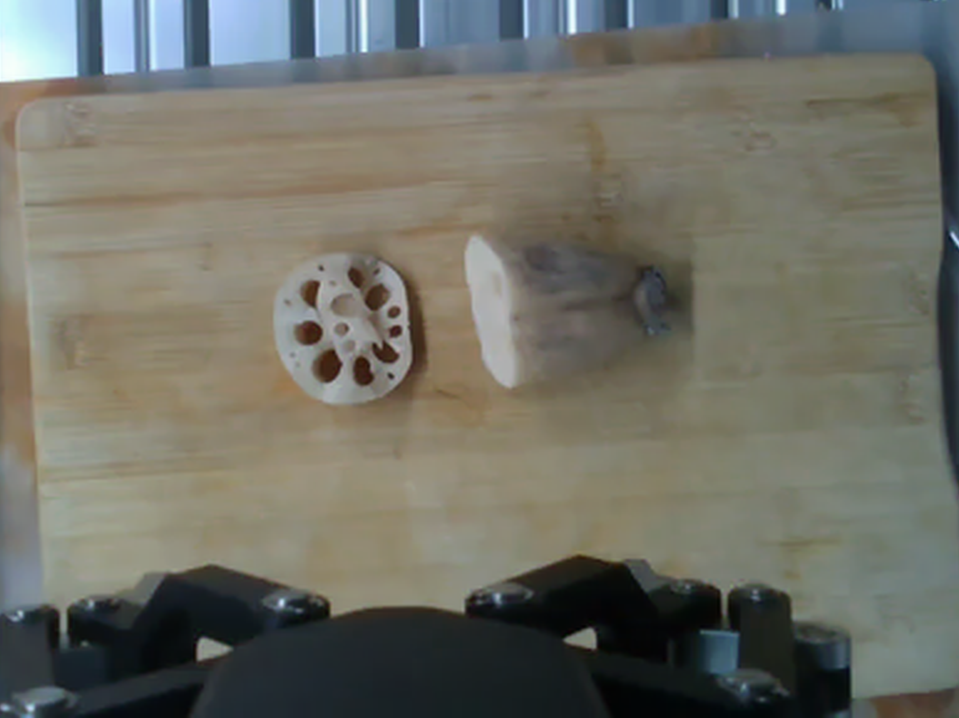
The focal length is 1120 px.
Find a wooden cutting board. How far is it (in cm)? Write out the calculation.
Pixel: (736, 458)
Edges: (38, 418), (937, 371)
Size in the image = sqrt((937 - 38)**2 + (418 - 371)**2) = 900 px
Actual size ~ 32.8 cm
Distance = focal length * actual size / size in the image = 1120 * 32.8 / 900 = 40.8 cm
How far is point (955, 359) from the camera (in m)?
0.425
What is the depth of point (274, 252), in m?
0.408
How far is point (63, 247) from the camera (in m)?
0.407
